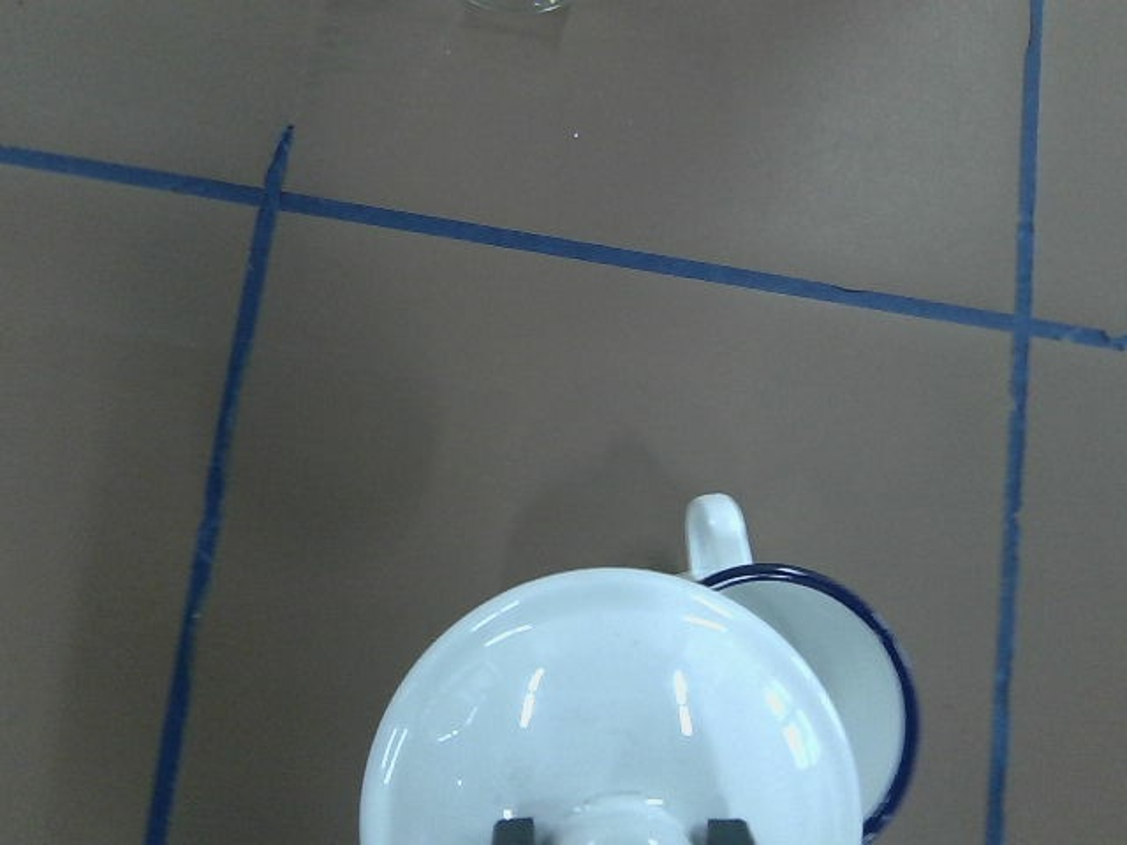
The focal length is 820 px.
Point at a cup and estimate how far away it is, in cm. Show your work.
Pixel: (842, 641)
Endpoints: (718, 493), (907, 781)
Apparent size = √((907 − 718)² + (781 − 493)²) = 344 px
Real size ≈ 13.3 cm
Distance from the camera = focal length × real size ÷ apparent size = 820 × 13.3 ÷ 344 = 31.7 cm
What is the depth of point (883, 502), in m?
0.417
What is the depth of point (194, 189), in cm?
41.1
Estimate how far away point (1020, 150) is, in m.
0.446
